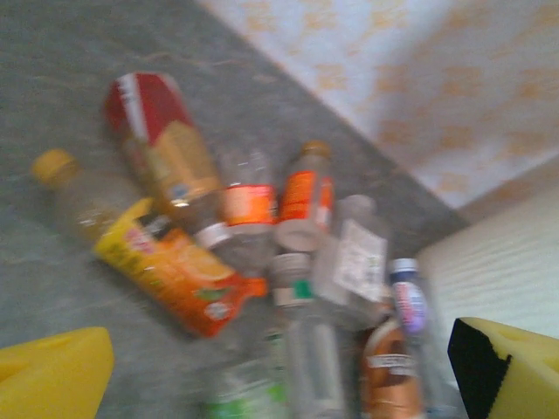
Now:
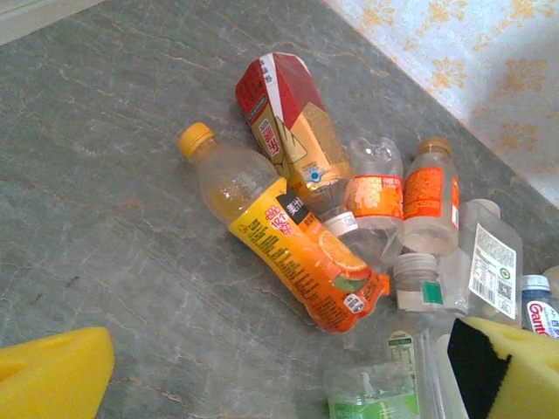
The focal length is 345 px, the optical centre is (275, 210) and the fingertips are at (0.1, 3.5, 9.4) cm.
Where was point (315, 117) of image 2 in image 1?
[181, 135]
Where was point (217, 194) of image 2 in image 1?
[76, 221]
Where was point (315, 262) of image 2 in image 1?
[178, 277]
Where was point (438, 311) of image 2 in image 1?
[306, 305]
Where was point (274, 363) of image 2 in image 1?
[152, 375]
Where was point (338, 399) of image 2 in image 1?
[209, 400]
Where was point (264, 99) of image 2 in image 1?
[127, 120]
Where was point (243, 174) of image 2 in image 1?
[100, 199]
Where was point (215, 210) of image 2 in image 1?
[77, 236]
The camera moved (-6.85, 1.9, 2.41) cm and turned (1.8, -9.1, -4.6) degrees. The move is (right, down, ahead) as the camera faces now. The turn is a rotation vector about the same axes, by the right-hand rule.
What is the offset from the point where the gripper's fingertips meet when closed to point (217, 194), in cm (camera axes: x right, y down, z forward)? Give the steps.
In image 1: (76, 221)
Lens distortion: small
With the camera's turn undone = (76, 221) rotated by (-1.8, 9.1, 4.6) degrees = (143, 218)
Shift in x = 143 - 217 = -74 px
Pixels from centre = 143 - 275 = -132 px
Depth = (focal length * move right - pixels from centre * move ahead) / shift = (345 * (-6.85) - (-132) * 2.41) / (-74) = (-2363.25 - (-318.12)) / (-74) = -2045.13 / (-74) = 27.6 cm
Right of the camera = (x - centre x) * depth / focal length = (217 - 275) * 27.6 / 345 = -4.6 cm
Down from the camera = (y - centre y) * depth / focal length = (194 - 210) * 27.6 / 345 = -1.3 cm
Offset = (right, down, depth) - fingertips = (-4.6, -1.3, 27.6) - (0.1, 3.5, 9.4) = (-4.7, -4.8, 18.2) cm
Between the fingers? no
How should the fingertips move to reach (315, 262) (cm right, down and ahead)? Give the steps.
In image 1: (178, 277)
Lens distortion: small
With the camera's turn undone = (178, 277) rotated by (-1.8, 9.1, 4.6) degrees = (229, 280)
Shift in x = 229 - 315 = -86 px
Pixels from centre = 229 - 275 = -46 px
Depth = (focal length * move right - pixels from centre * move ahead) / shift = (345 * (-6.85) - (-46) * 2.41) / (-86) = (-2363.25 - (-110.86)) / (-86) = -2252.39 / (-86) = 26.2 cm
Right of the camera = (x - centre x) * depth / focal length = (315 - 275) * 26.2 / 345 = 3.0 cm
Down from the camera = (y - centre y) * depth / focal length = (262 - 210) * 26.2 / 345 = 3.9 cm
Offset = (right, down, depth) - fingertips = (3.0, 3.9, 26.2) - (0.1, 3.5, 9.4) = (2.9, 0.4, 16.8) cm
Between the fingers? no
